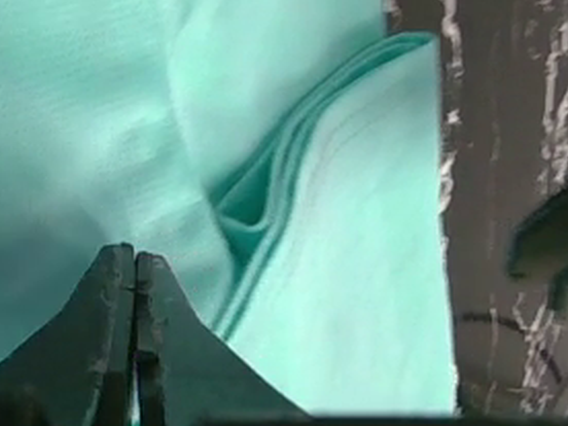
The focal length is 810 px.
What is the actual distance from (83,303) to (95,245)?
4.3 cm

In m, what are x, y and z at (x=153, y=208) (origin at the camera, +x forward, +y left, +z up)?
(0.163, 0.027, 0.001)

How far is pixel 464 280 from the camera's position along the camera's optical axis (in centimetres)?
35.8

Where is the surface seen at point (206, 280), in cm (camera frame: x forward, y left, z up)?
(18.0, 1.8, -1.5)

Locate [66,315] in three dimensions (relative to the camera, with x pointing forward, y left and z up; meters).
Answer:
(0.107, 0.029, -0.014)

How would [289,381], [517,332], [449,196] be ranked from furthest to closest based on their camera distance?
[517,332]
[449,196]
[289,381]

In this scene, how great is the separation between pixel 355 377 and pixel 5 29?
0.168 meters

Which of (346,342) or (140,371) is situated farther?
(346,342)

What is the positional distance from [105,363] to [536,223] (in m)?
0.131

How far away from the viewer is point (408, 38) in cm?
23.6

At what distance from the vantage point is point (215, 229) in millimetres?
181

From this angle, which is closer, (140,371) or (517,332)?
(140,371)

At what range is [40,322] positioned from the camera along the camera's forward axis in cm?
14.7

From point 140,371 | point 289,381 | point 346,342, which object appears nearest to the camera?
point 140,371

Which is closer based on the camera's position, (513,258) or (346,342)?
(513,258)

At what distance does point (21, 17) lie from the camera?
0.424ft

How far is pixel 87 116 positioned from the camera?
0.145 m

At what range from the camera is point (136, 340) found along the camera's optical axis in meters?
0.102

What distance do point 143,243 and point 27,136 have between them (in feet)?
0.122

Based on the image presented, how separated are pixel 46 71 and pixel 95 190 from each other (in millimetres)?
26

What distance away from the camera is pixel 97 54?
144 mm

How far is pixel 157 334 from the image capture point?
0.332 feet
